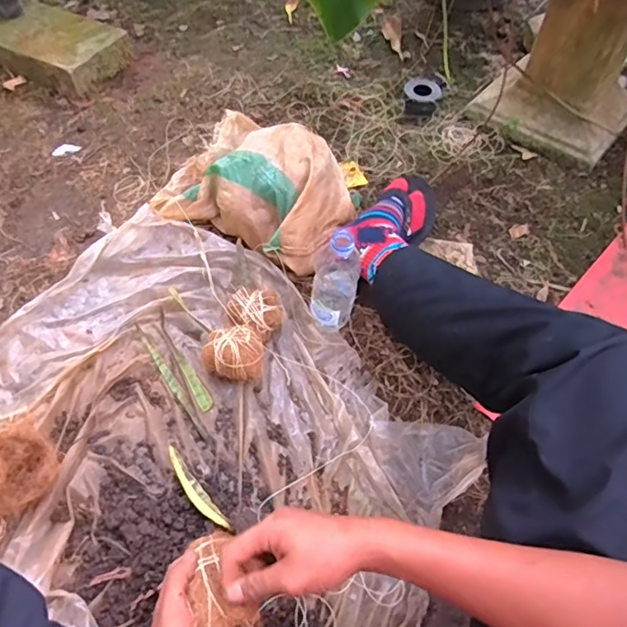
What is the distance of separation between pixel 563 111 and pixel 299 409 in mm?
900

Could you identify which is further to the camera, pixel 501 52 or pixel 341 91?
pixel 501 52

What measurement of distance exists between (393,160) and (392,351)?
1.607 ft

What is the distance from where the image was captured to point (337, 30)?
0.563 metres

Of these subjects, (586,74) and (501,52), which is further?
(501,52)

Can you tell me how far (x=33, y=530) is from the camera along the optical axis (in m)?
0.670

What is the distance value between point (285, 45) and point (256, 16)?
22.2 centimetres

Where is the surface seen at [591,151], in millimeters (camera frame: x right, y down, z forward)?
(618, -360, 1145)

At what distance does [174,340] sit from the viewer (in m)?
0.852

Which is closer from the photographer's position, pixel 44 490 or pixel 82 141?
pixel 44 490

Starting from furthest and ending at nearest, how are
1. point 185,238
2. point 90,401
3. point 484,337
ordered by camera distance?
point 185,238 → point 90,401 → point 484,337

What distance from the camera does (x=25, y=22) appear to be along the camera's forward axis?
4.182 ft

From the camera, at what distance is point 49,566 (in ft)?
2.112

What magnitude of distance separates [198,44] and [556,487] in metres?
1.406

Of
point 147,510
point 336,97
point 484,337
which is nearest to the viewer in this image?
point 484,337

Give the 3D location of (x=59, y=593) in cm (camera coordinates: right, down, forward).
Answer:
(-30.7, 33.9, 62.4)

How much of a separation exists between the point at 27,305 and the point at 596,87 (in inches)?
47.68

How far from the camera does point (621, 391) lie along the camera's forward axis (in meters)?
0.490

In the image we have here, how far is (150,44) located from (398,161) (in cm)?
78.7

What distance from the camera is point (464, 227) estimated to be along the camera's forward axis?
102.4 cm

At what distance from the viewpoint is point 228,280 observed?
0.913 metres

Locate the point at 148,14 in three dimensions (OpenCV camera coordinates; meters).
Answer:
(-0.480, -0.867, 1.491)

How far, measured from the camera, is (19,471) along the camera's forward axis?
66.0cm
